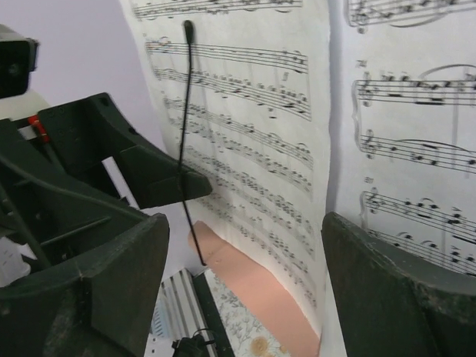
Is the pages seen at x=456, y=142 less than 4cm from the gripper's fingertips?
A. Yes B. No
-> B
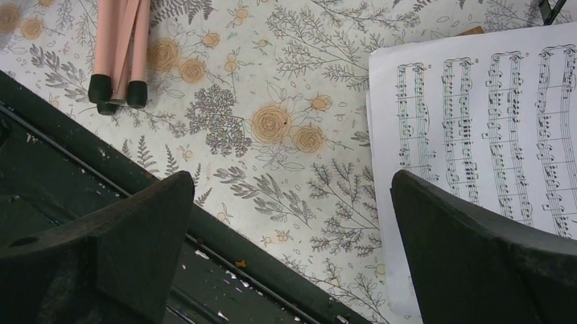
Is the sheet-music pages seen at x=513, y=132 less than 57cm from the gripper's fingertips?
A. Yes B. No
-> A
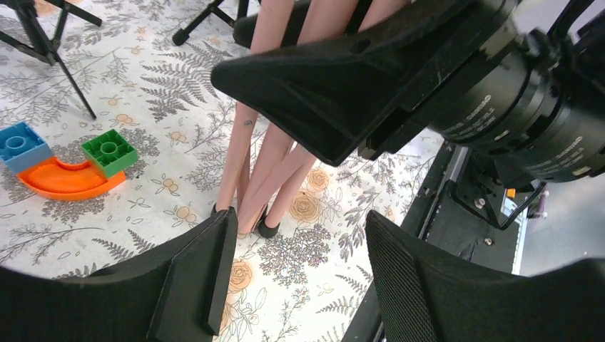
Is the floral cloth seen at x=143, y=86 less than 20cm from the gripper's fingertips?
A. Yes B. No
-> B
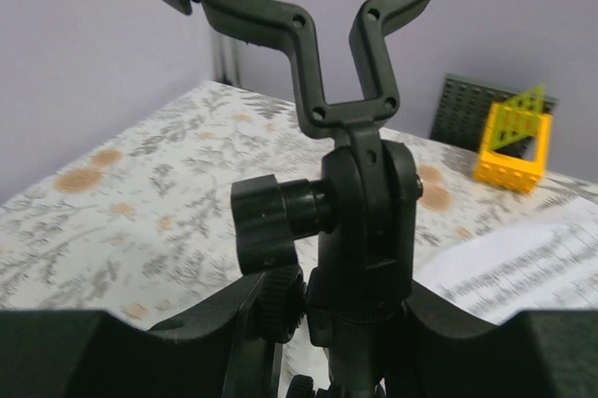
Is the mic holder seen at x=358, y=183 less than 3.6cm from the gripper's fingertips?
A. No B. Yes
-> A
